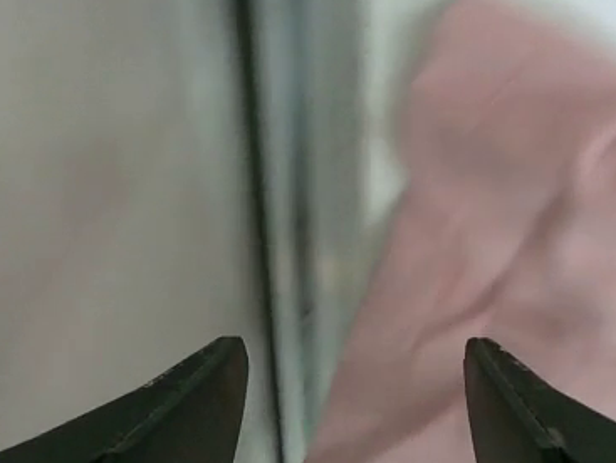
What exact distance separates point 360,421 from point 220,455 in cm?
13.1

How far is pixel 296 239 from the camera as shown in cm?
25.8

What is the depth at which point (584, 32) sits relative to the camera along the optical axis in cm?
17.6

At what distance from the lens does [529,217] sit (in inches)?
7.87

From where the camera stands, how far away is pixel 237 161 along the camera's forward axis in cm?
25.3

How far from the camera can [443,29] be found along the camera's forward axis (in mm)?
188

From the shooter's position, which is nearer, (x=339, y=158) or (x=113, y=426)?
(x=113, y=426)

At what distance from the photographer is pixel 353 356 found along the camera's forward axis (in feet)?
0.787

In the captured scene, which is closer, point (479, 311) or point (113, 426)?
point (113, 426)

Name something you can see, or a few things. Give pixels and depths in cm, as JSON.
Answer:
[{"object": "thin metal rail", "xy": [301, 205], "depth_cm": 24.8}]

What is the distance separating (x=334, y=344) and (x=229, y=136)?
0.298 ft

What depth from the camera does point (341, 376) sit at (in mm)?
246

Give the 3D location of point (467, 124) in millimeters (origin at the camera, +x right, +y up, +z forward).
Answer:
(48, 32, 196)

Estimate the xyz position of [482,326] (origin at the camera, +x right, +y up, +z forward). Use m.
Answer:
(0.060, -0.032, 0.219)

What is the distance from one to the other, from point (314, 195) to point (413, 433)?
98 millimetres

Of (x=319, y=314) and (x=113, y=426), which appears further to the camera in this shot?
(x=319, y=314)

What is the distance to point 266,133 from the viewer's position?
242 millimetres
